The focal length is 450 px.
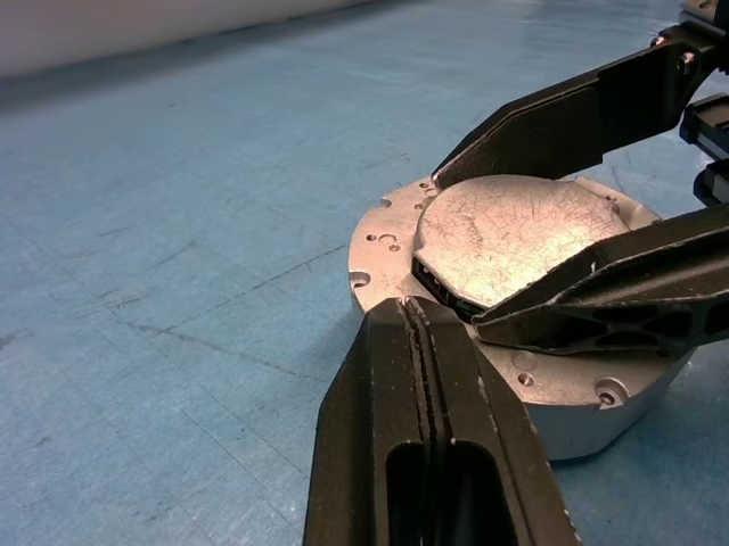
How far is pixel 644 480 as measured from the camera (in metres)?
0.112

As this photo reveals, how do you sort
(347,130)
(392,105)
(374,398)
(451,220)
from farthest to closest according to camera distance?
1. (392,105)
2. (347,130)
3. (451,220)
4. (374,398)

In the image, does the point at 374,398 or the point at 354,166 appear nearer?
the point at 374,398

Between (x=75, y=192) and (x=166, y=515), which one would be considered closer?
(x=166, y=515)

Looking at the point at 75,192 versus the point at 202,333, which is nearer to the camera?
the point at 202,333

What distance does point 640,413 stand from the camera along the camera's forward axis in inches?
4.28

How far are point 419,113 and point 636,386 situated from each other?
0.276m

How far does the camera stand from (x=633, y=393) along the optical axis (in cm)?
9.4

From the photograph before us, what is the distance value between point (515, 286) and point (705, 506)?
7.1 cm

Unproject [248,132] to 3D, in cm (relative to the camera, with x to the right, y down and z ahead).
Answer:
(-8.0, -9.9, 31.1)

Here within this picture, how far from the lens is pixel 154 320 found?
166mm

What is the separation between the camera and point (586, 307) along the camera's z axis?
0.087 m

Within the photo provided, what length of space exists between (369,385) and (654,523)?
0.089m

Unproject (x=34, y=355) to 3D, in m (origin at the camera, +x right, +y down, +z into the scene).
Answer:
(-0.115, 0.028, 0.155)

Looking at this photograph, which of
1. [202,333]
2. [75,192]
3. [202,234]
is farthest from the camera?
[75,192]

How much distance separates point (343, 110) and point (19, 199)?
216 mm

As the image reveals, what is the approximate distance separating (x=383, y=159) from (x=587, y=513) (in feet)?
0.685

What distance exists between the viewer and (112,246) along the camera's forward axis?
0.677 feet

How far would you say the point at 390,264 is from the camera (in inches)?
5.09

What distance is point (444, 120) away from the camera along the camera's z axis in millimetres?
319

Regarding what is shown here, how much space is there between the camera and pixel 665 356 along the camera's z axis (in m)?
0.099

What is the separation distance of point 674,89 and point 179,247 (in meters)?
0.194

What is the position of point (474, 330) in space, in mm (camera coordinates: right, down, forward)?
(26, 13, 106)
